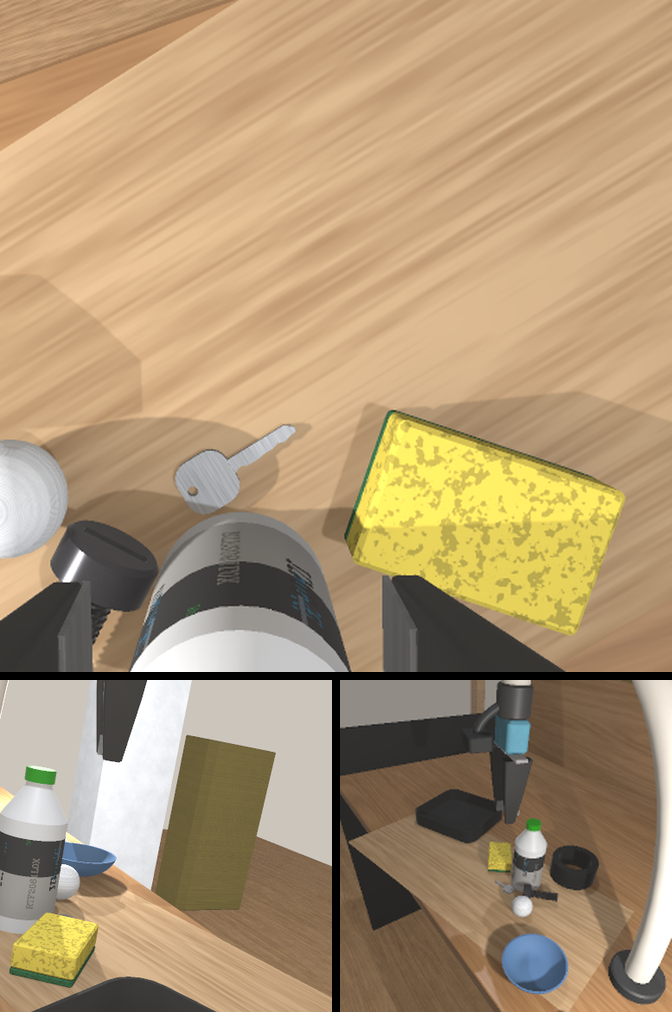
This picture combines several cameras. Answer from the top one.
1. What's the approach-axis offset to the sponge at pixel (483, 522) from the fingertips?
about 15.4 cm
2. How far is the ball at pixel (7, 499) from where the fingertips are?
about 16.5 cm
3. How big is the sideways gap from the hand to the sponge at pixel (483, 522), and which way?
8.9 cm right
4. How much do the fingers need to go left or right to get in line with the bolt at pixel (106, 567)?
4.4 cm left
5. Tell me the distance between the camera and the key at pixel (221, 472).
about 31.5 cm
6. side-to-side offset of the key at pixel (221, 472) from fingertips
0.4 cm left
